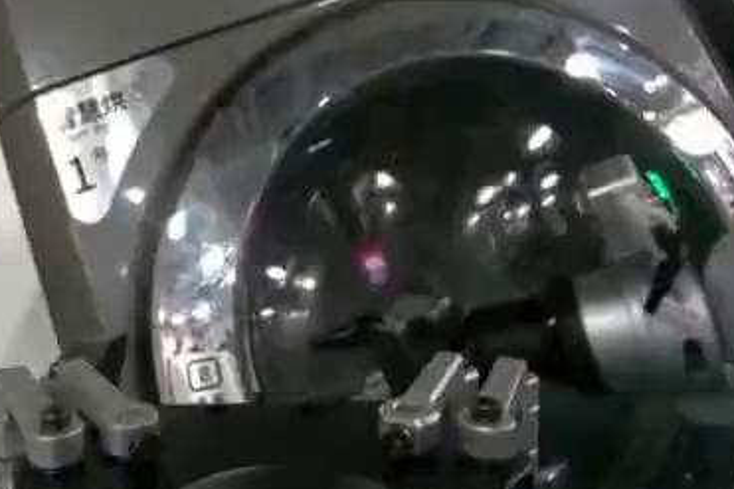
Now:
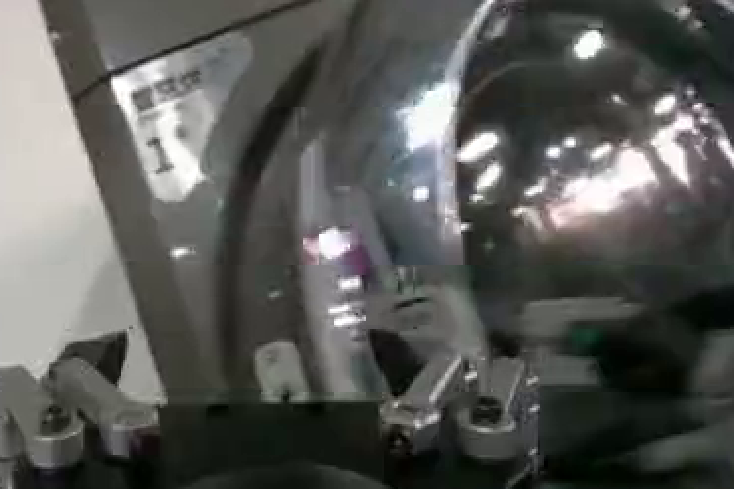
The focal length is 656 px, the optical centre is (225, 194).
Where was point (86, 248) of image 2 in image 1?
[26, 260]
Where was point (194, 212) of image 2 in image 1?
[114, 232]
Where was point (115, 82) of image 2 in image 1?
[39, 101]
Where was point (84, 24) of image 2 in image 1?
[8, 42]
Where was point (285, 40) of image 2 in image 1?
[207, 65]
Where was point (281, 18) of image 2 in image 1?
[204, 44]
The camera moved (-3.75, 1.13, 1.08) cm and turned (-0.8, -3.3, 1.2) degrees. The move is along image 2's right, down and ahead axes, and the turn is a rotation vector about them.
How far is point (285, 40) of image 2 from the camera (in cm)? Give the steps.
In image 1: (207, 65)
Lens distortion: small
Corrected for the turn = (207, 65) rotated by (0.8, 3.3, -1.2) degrees = (242, 55)
Disparity in x = 242 - 285 = -43 px
Pixels from centre = 242 - 225 = 17 px
Depth = (focal length * move right - pixels from centre * move ahead) / disparity = (656 * (-3.75) - 17 * 1.08) / (-43) = (-2460 - 18.36) / (-43) = -2478.36 / (-43) = 57.6 cm
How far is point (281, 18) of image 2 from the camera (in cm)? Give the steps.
In image 1: (204, 44)
Lens distortion: small
Corrected for the turn = (204, 44) rotated by (0.8, 3.3, -1.2) degrees = (239, 34)
Disparity in x = 239 - 281 = -42 px
Pixels from centre = 239 - 225 = 14 px
Depth = (focal length * move right - pixels from centre * move ahead) / disparity = (656 * (-3.75) - 14 * 1.08) / (-42) = (-2460 - 15.12) / (-42) = -2475.12 / (-42) = 58.9 cm
